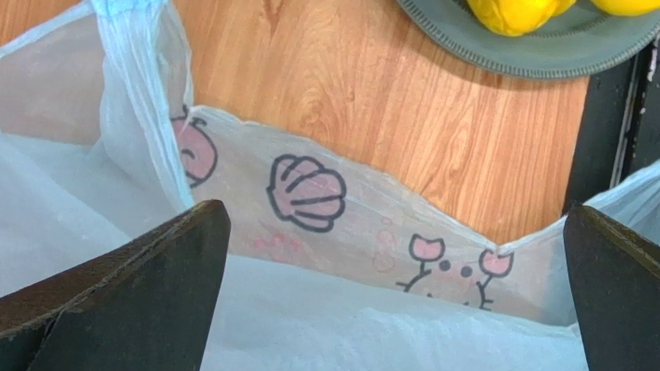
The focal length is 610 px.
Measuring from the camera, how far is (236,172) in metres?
0.35

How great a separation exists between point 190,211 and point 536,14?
239 mm

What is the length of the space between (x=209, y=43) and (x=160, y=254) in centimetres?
26.2

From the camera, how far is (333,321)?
0.26 meters

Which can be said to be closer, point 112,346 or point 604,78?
point 112,346

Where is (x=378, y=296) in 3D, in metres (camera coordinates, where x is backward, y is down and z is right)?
(-0.284, 0.051, 0.023)

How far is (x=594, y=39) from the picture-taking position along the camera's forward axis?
35.1cm

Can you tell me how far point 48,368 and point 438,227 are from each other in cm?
28.8

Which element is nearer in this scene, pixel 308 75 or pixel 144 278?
pixel 144 278

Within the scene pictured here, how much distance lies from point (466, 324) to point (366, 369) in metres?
0.06

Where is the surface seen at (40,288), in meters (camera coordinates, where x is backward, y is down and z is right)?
(-0.100, 0.016, -0.044)

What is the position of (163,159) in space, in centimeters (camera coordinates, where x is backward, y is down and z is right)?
(-28.4, -1.2, -7.4)

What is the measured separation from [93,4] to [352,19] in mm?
155

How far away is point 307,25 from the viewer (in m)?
0.36

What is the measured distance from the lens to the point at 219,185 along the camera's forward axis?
35.0 cm

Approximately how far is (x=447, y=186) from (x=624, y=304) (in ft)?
0.85

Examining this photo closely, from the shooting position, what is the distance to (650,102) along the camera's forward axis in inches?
14.56

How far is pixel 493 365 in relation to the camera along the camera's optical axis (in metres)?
0.31

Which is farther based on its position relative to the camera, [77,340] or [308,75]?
[308,75]

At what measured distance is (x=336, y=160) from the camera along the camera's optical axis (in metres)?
0.35

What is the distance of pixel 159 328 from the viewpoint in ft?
0.37
